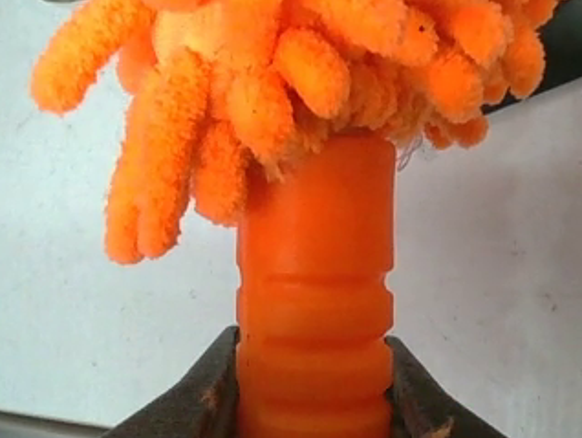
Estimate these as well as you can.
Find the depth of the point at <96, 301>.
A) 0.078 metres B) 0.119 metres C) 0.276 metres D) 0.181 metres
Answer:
C
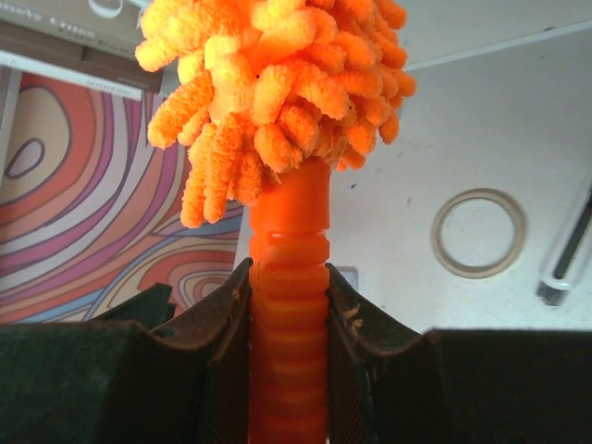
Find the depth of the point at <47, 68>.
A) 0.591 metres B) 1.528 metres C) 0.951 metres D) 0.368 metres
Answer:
D
